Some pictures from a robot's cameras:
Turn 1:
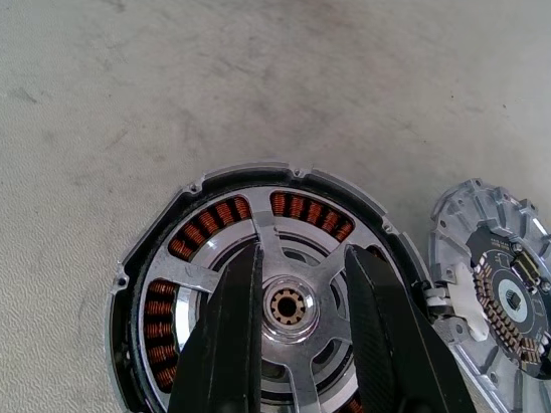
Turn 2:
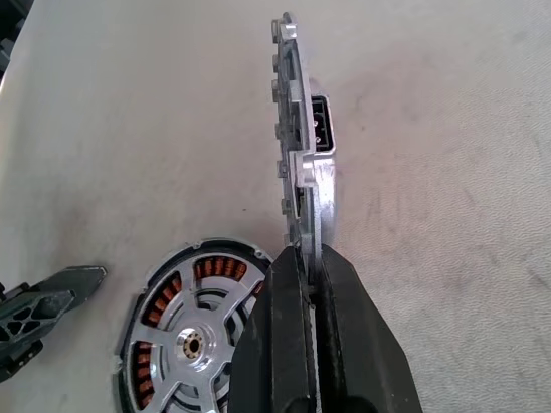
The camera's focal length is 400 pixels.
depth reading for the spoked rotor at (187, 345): 6.8 in
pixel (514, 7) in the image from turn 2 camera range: 6.2 in
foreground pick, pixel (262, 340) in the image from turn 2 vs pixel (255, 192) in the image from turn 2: Pixel (262, 340) in the image from turn 2
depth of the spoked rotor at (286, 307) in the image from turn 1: 4.2 in
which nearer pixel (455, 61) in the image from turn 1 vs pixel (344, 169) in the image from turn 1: Pixel (344, 169) in the image from turn 1
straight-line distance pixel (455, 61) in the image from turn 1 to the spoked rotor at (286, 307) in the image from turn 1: 7.2 in
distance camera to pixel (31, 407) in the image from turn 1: 4.4 in
